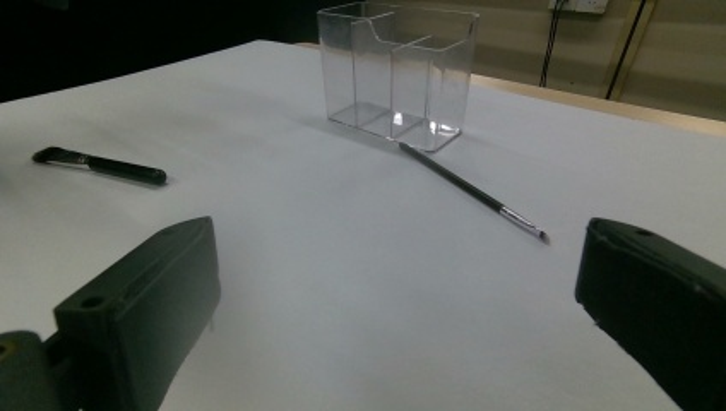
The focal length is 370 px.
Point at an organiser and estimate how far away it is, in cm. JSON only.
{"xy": [396, 48], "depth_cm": 28.3}
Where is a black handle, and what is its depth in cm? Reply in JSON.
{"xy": [153, 175], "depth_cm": 28.4}
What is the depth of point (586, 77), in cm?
128.0
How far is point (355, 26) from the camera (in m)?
0.298
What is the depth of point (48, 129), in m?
0.384
